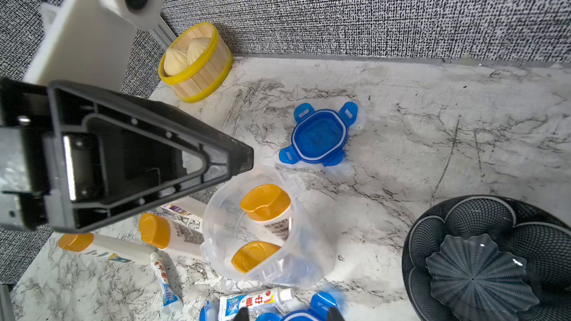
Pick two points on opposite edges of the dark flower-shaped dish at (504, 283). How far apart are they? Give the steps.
Actual span ≈ 6.7 cm
Edge pixels: (453, 313), (507, 252)
Span in the image = √((507 - 453)² + (313 - 252)²) = 81 px
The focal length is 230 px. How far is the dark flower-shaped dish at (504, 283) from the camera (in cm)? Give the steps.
Distance from the camera = focal length · actual span / span in the image = 230 · 6.7 / 81 = 19.0 cm
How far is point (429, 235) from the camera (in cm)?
20.6
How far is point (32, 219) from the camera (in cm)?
10.4
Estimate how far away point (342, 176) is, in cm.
30.7
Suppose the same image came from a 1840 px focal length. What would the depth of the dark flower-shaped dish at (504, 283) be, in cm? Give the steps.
Distance from the camera = focal length · actual span / span in the image = 1840 · 6.7 / 81 = 152.2 cm
